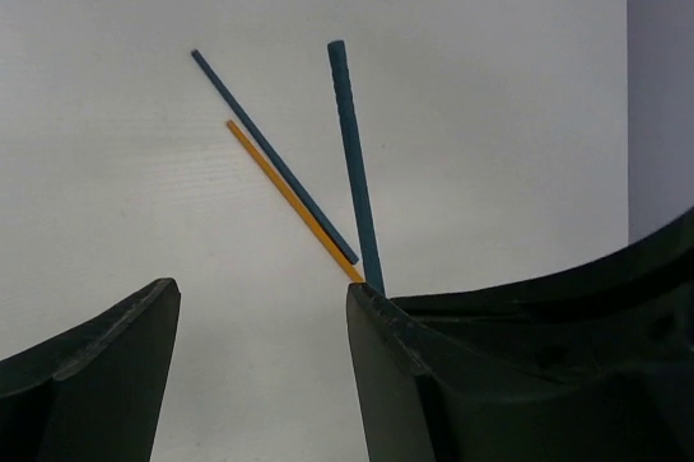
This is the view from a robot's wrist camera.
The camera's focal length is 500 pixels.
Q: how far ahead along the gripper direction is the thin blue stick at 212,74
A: 187 mm
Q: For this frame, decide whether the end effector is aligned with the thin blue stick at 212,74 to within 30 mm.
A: no
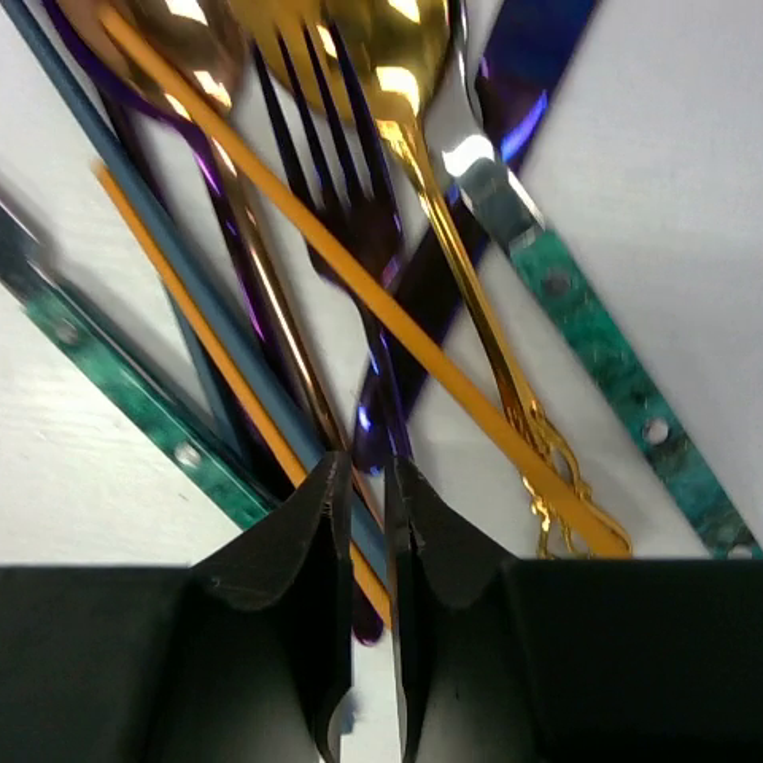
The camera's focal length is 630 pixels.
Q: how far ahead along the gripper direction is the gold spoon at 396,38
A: 63 mm
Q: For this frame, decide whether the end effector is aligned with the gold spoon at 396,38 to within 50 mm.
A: no
